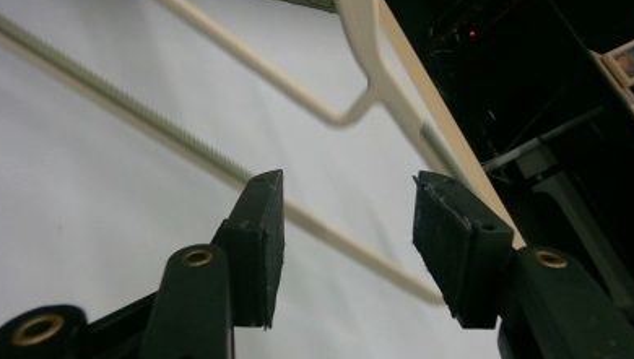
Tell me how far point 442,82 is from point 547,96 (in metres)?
0.539

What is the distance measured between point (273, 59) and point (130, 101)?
0.152 metres

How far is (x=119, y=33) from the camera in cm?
25.6

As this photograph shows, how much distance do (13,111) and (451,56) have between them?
2.080 meters

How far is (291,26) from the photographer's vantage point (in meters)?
0.383

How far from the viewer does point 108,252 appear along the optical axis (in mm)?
189

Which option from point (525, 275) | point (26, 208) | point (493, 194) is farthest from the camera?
point (493, 194)

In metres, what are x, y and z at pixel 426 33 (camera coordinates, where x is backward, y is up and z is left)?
(-1.982, 0.829, -0.622)

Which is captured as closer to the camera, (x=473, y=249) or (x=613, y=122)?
(x=473, y=249)

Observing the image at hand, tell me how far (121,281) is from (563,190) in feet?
4.875

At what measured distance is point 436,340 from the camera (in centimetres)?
28.9

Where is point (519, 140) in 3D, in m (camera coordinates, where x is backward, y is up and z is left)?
(-1.647, 0.184, -0.954)

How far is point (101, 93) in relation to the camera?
0.220 metres

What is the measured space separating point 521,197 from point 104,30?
1094mm

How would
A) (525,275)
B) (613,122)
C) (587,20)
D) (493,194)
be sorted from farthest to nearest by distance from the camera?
1. (587,20)
2. (613,122)
3. (493,194)
4. (525,275)

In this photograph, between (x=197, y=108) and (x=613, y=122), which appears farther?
(x=613, y=122)

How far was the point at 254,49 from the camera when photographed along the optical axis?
1.076ft

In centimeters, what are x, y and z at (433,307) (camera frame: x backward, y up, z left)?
(-30.4, -11.1, -10.1)

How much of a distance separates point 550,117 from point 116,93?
176.4cm

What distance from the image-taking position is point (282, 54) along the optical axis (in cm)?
35.1

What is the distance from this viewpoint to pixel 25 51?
8.37 inches

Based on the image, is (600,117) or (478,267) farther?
(600,117)

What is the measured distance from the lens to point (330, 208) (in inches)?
11.49
